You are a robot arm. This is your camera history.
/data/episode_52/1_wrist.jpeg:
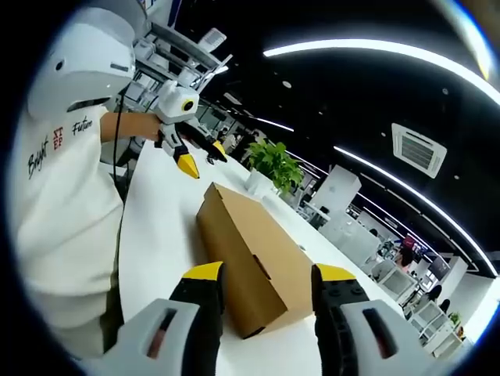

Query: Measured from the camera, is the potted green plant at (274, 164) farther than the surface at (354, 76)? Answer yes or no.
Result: No
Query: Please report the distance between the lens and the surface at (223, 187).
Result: 36.3 centimetres
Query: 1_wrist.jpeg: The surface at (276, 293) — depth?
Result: 14.6 centimetres
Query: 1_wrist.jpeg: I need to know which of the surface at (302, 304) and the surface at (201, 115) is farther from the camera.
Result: The surface at (201, 115)
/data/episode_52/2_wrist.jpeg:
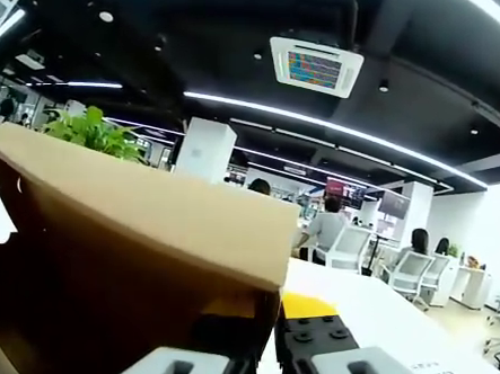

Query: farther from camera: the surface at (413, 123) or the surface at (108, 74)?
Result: The surface at (108, 74)
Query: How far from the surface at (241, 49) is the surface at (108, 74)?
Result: 300.1 centimetres
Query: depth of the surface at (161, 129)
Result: 477.0 centimetres
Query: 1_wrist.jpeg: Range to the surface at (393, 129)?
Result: 175.9 centimetres
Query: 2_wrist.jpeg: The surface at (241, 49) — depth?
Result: 257.7 centimetres
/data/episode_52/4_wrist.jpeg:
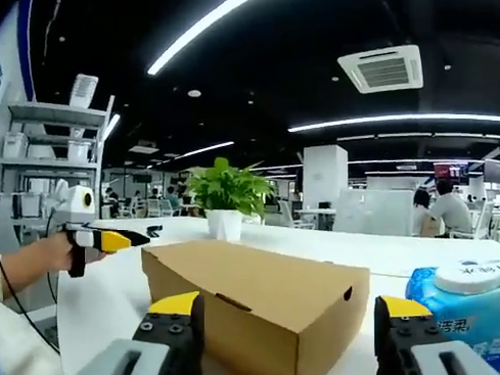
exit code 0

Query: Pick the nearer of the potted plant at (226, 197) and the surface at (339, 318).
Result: The surface at (339, 318)
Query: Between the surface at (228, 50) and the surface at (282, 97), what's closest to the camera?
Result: The surface at (228, 50)
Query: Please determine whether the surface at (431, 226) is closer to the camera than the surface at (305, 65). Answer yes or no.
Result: Yes
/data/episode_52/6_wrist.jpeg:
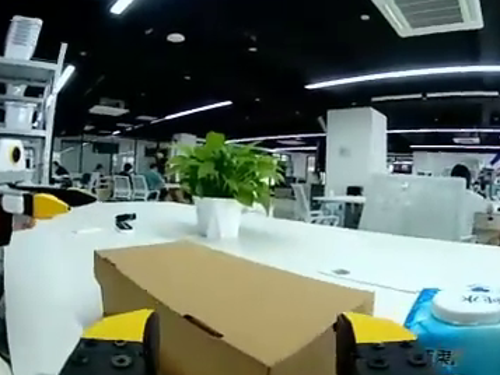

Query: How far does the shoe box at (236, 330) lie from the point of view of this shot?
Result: 17.8 centimetres
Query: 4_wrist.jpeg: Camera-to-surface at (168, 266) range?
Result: 22.6 centimetres
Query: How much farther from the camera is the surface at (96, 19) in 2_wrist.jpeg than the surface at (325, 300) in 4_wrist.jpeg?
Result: 200.3 centimetres
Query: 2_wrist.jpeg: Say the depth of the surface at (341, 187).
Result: 329.6 centimetres
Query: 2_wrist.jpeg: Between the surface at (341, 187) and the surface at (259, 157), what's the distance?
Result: 210.9 centimetres
